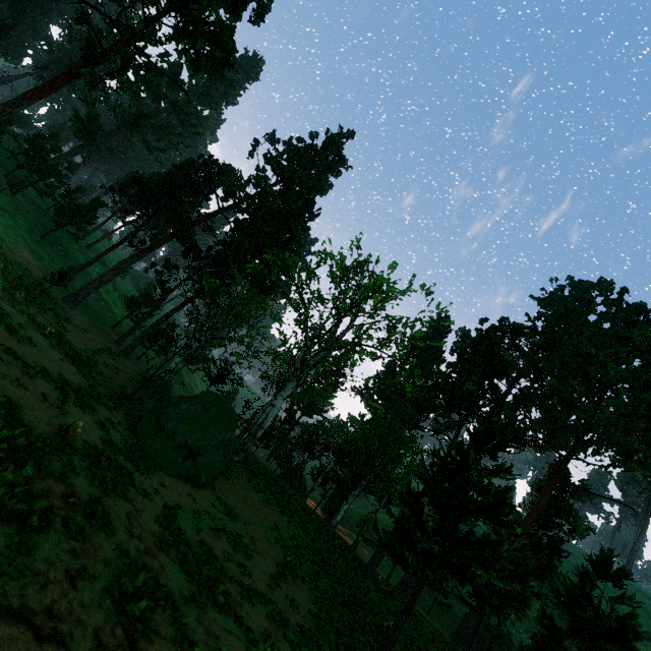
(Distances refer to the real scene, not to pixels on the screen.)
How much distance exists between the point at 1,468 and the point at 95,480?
341cm

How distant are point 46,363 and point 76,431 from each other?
22.4 ft

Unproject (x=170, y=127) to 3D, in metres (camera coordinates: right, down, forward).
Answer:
(-33.30, -42.47, 69.88)

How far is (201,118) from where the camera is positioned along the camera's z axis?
74.1 metres

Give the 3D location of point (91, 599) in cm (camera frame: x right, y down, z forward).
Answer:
(-518, 606, 719)

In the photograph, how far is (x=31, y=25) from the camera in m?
68.4

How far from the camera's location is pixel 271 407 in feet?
88.4

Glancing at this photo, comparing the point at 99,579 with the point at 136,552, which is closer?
the point at 99,579

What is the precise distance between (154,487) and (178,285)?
3132 cm

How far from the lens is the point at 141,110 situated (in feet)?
206

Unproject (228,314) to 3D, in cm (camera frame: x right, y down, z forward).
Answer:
(-937, -103, 3141)

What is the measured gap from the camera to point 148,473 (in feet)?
50.2

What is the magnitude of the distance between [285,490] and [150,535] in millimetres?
15700

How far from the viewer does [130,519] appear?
35.8 feet

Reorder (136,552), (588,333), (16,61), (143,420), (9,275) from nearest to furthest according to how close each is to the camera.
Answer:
(136,552) → (143,420) → (9,275) → (588,333) → (16,61)

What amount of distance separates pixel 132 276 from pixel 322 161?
55.8 meters

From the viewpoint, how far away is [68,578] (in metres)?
7.13

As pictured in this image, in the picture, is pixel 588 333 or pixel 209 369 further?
pixel 588 333

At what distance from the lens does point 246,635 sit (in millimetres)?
10617

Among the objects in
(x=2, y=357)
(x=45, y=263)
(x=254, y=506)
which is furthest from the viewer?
(x=45, y=263)

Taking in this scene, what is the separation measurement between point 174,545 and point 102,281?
106 feet

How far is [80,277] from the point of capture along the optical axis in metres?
44.5

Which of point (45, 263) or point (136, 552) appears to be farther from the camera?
point (45, 263)
